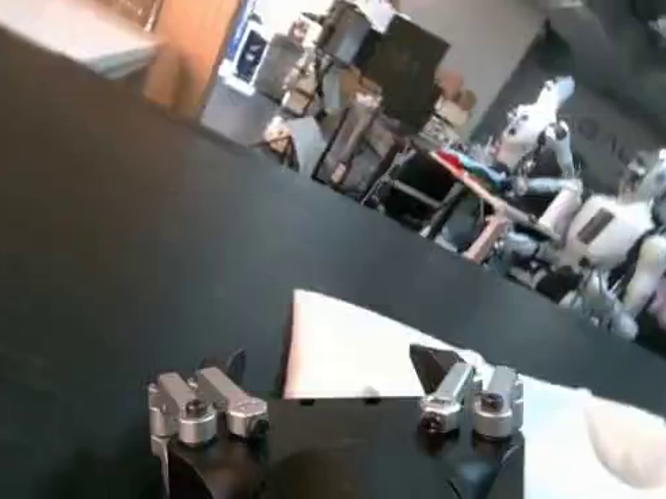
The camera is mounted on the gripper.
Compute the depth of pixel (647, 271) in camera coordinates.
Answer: 184.0 cm
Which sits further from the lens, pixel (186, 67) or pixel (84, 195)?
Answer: pixel (186, 67)
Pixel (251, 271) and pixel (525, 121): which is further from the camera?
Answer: pixel (525, 121)
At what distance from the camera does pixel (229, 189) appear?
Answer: 44.0 cm
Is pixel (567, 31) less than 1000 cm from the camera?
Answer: yep
